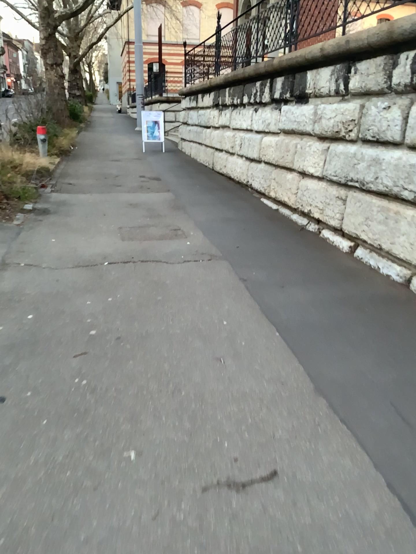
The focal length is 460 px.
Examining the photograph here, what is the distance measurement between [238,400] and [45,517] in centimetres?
104

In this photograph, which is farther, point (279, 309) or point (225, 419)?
point (279, 309)

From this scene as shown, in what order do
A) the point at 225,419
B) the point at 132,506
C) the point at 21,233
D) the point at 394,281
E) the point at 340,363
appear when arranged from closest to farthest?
the point at 132,506 → the point at 225,419 → the point at 340,363 → the point at 394,281 → the point at 21,233

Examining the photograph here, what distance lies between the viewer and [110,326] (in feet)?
10.2

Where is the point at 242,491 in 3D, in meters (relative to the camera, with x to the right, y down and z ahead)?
(0.14, 0.86, 1.81)

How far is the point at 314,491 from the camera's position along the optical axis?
5.95ft

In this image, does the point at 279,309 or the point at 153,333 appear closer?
the point at 153,333

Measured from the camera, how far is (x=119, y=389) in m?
2.44

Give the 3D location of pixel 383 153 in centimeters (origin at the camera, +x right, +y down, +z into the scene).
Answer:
(160, -107, 420)

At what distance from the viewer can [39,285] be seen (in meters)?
3.68

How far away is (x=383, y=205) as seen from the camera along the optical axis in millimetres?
4184

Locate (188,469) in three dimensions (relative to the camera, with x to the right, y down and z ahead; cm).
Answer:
(-8, 82, 191)

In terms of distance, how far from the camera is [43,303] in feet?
11.1

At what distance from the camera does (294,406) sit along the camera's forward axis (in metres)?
2.32

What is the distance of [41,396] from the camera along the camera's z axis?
2.37 m

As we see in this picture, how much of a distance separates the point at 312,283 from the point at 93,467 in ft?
8.15

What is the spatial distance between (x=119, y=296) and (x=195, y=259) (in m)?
1.01

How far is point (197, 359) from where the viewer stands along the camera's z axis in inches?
108

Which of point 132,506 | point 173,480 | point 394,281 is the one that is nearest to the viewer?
point 132,506

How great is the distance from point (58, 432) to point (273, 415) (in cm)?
101

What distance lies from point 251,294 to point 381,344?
1077 millimetres

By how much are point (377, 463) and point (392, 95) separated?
3.37 m

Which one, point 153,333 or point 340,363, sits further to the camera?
point 153,333
